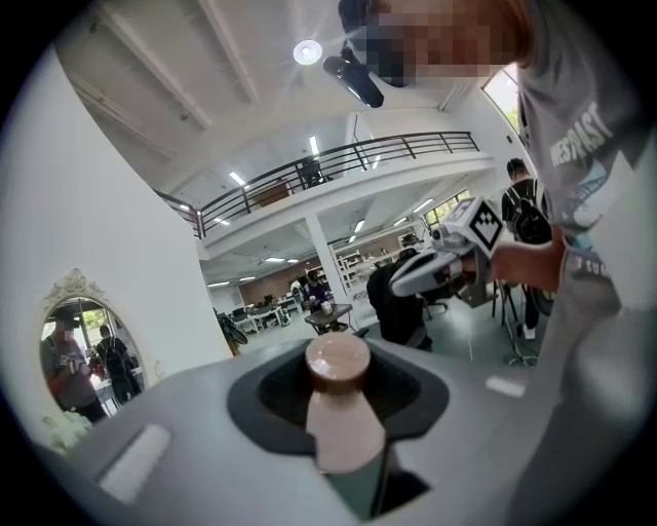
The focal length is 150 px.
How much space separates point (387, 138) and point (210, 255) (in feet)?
14.457

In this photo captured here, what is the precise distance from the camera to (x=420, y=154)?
263.5cm

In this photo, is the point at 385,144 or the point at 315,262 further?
the point at 315,262

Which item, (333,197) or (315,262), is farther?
(315,262)

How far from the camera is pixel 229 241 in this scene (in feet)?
8.815

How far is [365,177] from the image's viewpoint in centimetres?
255.2

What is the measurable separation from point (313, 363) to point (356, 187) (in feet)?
9.725

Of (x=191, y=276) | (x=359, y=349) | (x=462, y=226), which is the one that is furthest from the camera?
(x=191, y=276)

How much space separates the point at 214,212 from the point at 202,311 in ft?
9.983

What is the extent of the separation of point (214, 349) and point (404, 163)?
3791 millimetres

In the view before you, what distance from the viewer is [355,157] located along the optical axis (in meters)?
2.869

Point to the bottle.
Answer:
(341, 412)

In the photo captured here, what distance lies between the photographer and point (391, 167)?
2.542 metres

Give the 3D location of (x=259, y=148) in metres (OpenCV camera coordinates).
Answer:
(-1.527, -2.414, 2.583)

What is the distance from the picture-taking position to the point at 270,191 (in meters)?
2.812

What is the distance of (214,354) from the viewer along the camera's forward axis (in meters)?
0.842

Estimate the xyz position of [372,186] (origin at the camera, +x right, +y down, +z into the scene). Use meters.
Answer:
(0.716, -1.438, 2.614)

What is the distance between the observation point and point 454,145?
2.533 metres
